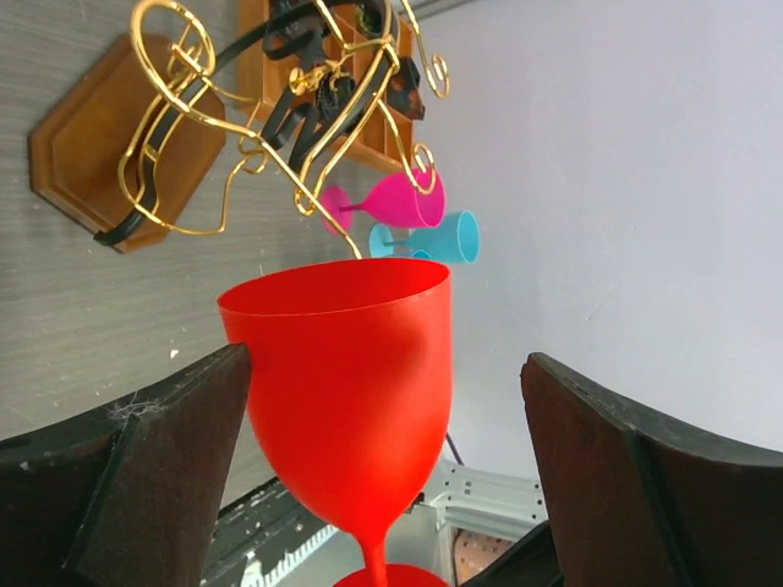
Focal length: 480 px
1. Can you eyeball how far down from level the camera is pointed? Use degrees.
33
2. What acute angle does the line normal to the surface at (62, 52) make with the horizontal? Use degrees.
90
